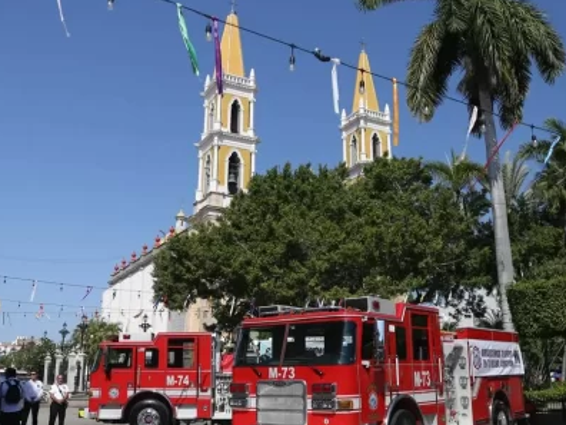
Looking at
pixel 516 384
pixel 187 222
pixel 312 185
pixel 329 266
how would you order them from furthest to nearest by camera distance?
pixel 187 222 > pixel 312 185 > pixel 329 266 > pixel 516 384

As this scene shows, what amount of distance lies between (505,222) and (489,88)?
4.66 m

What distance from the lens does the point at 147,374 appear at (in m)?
17.7

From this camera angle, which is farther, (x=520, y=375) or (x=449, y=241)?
(x=449, y=241)

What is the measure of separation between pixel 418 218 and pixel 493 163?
361cm

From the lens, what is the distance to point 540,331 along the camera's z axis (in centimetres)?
1751

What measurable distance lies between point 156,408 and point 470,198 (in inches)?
685

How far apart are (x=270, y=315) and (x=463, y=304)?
19956mm

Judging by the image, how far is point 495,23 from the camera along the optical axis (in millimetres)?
19900

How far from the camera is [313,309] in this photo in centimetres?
1106

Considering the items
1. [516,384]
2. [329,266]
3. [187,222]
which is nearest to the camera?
[516,384]

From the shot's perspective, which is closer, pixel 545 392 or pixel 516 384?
pixel 516 384

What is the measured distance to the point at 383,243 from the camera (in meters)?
22.0

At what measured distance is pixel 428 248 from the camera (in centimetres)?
2251

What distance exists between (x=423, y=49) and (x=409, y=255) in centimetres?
723

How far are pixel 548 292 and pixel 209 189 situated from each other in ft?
145

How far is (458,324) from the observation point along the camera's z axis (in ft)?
90.6

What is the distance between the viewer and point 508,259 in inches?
791

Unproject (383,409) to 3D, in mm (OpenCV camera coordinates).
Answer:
(1691, 3308, 10573)

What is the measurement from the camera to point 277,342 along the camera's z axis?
1094 cm

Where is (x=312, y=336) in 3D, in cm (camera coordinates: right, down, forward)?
(50, 210, 1064)

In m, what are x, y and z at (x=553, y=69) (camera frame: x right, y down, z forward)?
(9.14, -4.82, 21.14)

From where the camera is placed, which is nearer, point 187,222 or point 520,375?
point 520,375
